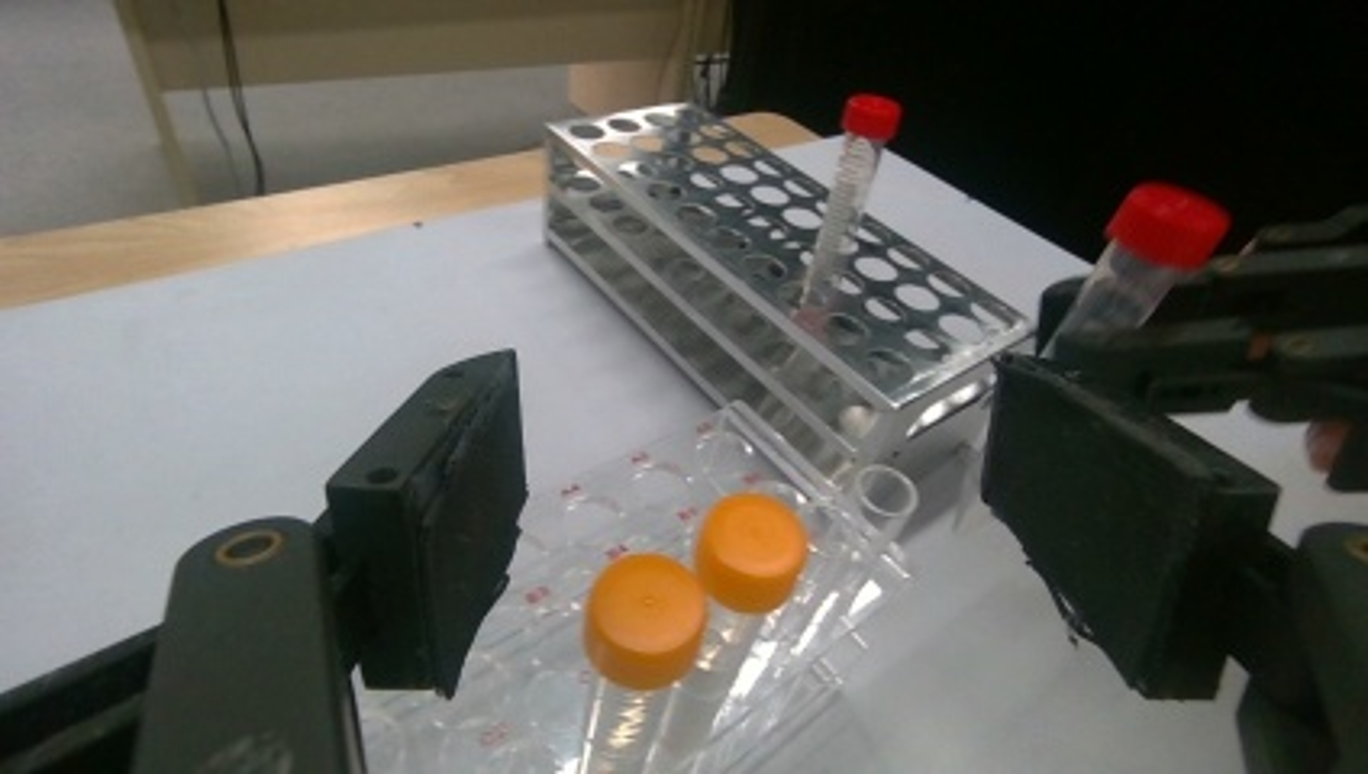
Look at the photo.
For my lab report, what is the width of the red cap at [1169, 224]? 20 mm
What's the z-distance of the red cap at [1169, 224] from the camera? 151 mm
